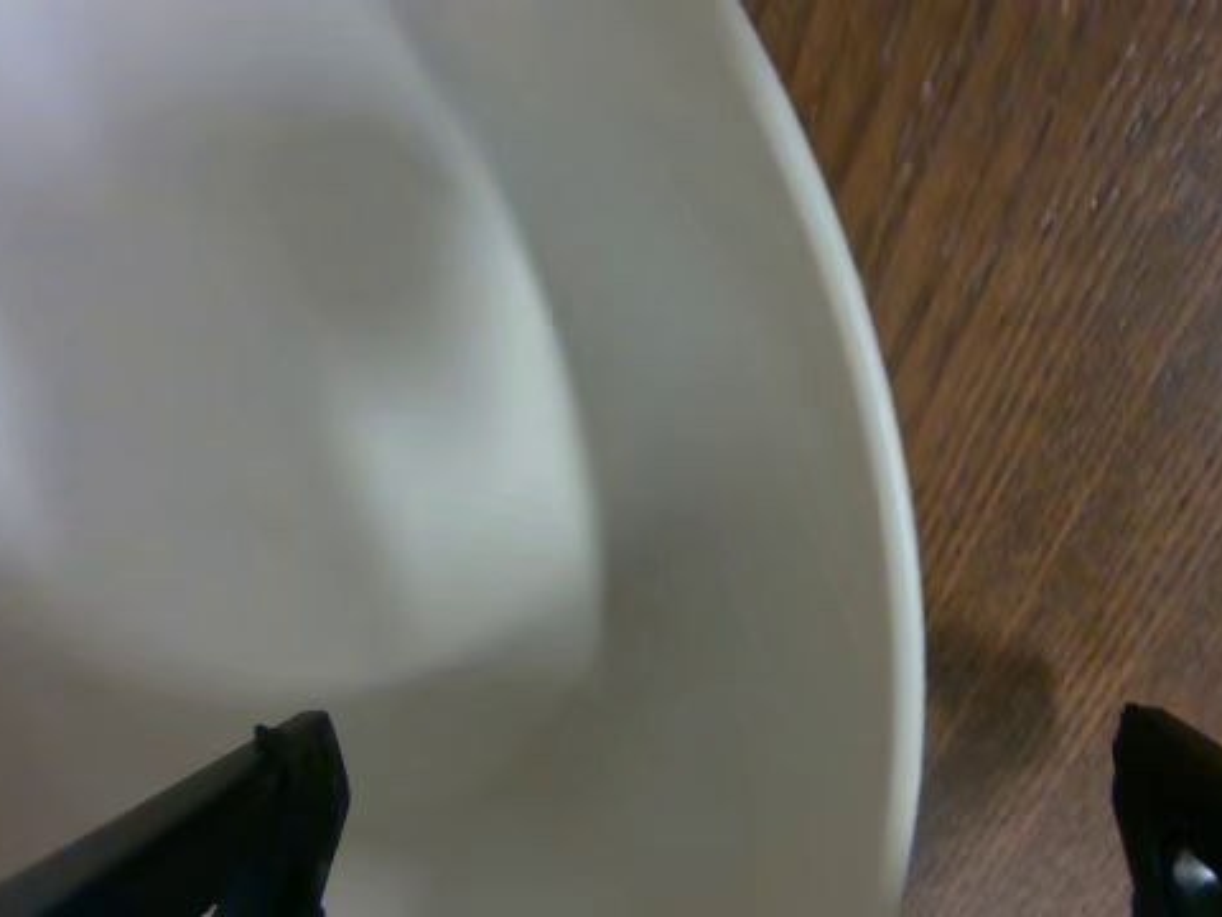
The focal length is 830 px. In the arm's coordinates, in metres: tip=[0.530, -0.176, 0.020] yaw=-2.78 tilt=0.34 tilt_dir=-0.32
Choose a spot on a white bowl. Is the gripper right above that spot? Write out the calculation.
White bowl: at (400, 444)
Spot straight below the gripper: (748, 674)
Offset right in the image ~ -0.053 m
Offset up in the image ~ 0.030 m
Image right, in the arm's axes = (cos(yaw), sin(yaw)) = (cos(-2.78), sin(-2.78)) = (-0.935, -0.354)
Image up, in the arm's axes = (-sin(yaw), cos(yaw)) = (0.354, -0.935)
Move = offset right * image right + offset up * image up = -0.053 * (-0.935, -0.354) + 0.030 * (0.354, -0.935) = (0.060, -0.009) m
Target = tip + move = (0.530, -0.176) + (0.060, -0.009) = (0.590, -0.185) m
Distance to move = sqrt(0.060**2 + (-0.009)**2) = 0.061 m
Lined up (within 0.02 m)? 0.061 >= 0.02, so no
